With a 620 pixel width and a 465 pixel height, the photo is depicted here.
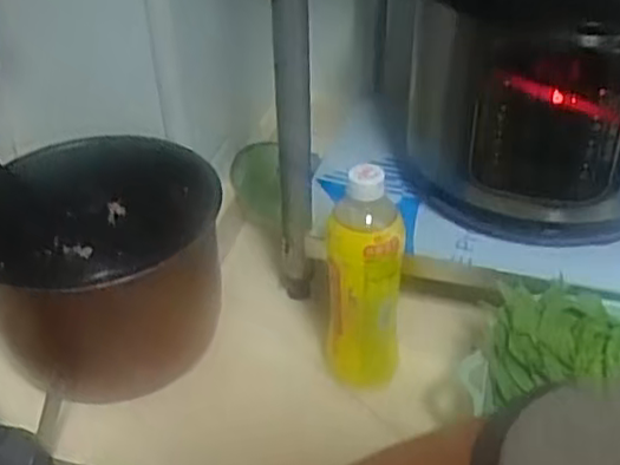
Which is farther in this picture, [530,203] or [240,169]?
[240,169]

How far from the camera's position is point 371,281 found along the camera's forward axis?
65.9 cm

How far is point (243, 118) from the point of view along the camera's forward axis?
39.53 inches

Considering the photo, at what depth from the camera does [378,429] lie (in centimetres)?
70.3

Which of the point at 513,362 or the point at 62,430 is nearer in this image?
the point at 513,362

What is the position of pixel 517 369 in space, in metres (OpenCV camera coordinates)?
(0.168, 0.111, 0.649)

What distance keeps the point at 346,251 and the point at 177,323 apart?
0.602ft

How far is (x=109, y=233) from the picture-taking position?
34.41 inches

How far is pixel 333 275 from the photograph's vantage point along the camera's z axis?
2.264ft

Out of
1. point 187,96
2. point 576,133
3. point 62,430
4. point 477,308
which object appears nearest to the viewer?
point 576,133

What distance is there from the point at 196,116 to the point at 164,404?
43.1cm

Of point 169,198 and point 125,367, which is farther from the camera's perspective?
point 169,198

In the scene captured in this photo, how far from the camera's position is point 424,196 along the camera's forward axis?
0.797 m

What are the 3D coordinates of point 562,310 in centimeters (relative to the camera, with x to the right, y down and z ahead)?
(21.7, 6.8, 69.2)

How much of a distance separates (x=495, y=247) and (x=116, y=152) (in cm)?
39.8

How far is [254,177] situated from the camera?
3.310ft

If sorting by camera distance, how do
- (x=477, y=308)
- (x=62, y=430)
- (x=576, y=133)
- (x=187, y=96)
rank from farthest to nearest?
(x=187, y=96) > (x=477, y=308) > (x=62, y=430) > (x=576, y=133)

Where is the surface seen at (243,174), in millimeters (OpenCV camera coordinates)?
(-84, -74, 1001)

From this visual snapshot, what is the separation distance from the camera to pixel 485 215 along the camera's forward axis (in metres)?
0.745

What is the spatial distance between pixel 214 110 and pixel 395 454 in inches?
28.62

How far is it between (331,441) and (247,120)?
1.491 ft

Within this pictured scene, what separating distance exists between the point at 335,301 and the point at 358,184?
0.115 metres

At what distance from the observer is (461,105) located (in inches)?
28.84
